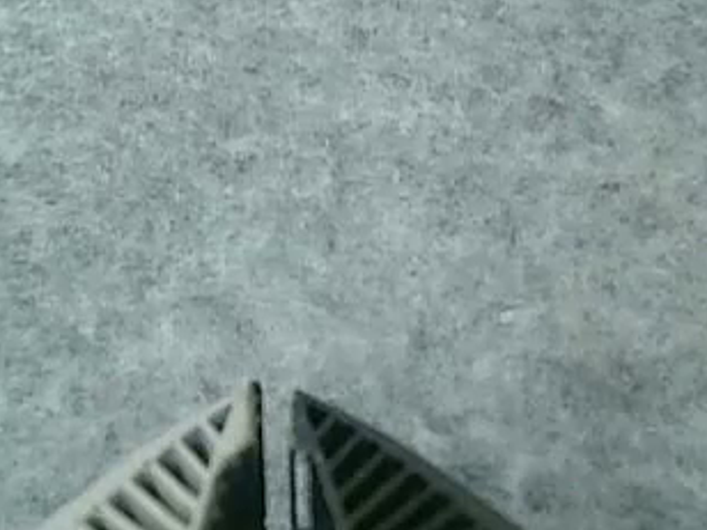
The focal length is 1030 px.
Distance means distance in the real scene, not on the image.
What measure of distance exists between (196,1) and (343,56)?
34 mm

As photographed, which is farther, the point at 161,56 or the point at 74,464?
the point at 161,56

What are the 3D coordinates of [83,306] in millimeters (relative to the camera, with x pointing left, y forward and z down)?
(48, 186, 7)

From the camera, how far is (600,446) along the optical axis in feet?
0.590

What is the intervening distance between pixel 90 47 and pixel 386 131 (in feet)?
0.210

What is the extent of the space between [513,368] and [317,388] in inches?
1.41

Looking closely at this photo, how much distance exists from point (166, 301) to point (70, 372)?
21mm

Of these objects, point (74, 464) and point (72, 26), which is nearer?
point (74, 464)

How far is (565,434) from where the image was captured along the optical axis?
0.181 metres

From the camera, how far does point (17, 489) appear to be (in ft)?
0.551

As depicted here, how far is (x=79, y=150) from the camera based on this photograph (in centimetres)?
20.3

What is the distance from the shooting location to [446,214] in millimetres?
203

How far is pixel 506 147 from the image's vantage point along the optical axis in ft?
0.698

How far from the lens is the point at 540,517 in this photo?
172 mm

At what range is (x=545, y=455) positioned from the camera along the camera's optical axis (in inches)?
7.02

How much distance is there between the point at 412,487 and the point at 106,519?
0.105ft

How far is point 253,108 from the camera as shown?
0.696 feet

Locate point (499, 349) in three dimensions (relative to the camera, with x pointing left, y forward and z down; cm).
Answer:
(-2.7, 18.8, 1.6)

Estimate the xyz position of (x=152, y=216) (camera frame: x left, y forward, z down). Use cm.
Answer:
(3.8, 19.7, -0.9)

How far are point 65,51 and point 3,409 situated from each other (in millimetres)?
80
